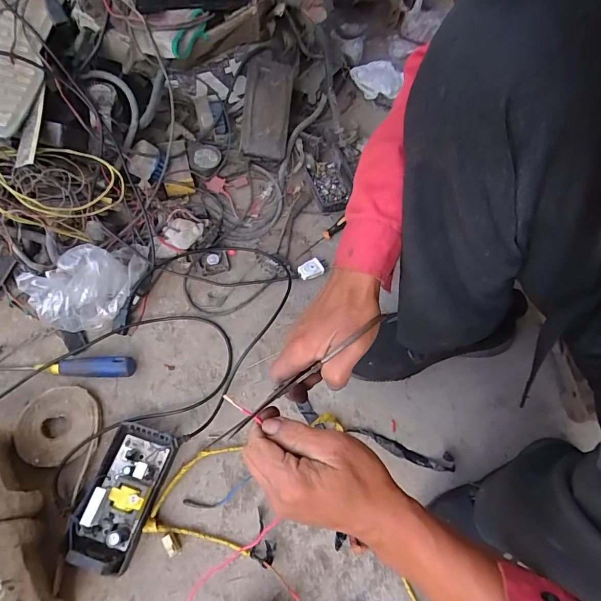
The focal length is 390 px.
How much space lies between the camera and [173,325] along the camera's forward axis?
25.93 inches

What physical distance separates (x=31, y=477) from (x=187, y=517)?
0.220 meters

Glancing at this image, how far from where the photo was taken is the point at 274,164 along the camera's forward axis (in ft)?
2.620

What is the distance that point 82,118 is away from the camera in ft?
2.184

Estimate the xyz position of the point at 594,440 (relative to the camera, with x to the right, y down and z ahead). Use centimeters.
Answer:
(43.4, 20.6, 57.9)

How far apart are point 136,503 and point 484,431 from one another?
1.637 feet

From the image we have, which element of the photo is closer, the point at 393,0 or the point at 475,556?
the point at 475,556

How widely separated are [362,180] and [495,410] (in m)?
0.434

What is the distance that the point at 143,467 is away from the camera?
51.8 cm

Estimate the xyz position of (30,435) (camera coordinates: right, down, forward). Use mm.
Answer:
(-382, 190, 556)

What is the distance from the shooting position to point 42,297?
580mm

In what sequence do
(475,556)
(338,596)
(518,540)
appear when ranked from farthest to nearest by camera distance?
(338,596)
(518,540)
(475,556)

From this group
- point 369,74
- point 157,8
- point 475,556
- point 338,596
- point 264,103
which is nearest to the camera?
point 475,556

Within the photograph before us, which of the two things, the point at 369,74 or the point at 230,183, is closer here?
the point at 230,183

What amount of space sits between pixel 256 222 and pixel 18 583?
60.1 cm

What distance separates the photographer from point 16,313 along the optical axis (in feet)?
2.113

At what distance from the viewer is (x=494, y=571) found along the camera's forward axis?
25.9cm

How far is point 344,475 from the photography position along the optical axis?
0.931 ft

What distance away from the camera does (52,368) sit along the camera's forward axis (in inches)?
23.38

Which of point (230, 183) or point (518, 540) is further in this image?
point (230, 183)

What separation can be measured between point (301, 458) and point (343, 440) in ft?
0.114

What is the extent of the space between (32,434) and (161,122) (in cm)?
64.4

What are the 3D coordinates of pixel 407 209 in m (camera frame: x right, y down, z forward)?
(0.090, -0.077, 0.330)
